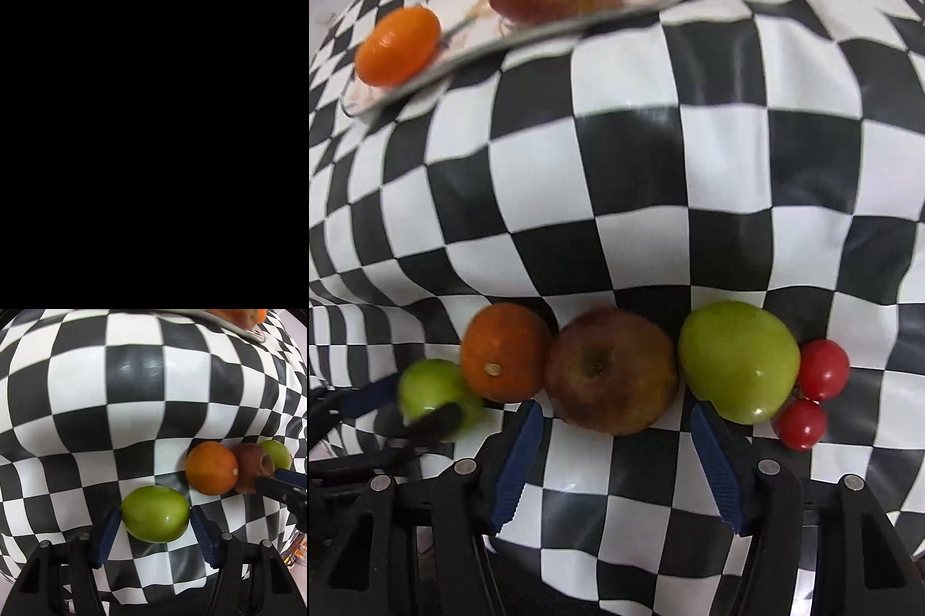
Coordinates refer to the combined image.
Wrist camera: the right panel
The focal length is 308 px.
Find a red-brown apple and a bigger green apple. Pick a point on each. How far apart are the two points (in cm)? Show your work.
Red-brown apple: at (611, 372), depth ≈ 12.9 cm
Bigger green apple: at (737, 360), depth ≈ 12.0 cm
Gap in the image plane ≈ 5.3 cm
Depth gap = 12.9 − 12.0 = 0.9 cm
Total distance = √(gap in the image plane² + depth gap²) = √(5.3² + 0.9²) = 5.4 cm
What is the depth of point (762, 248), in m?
0.12
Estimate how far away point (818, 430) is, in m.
0.12
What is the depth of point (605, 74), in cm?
8.3
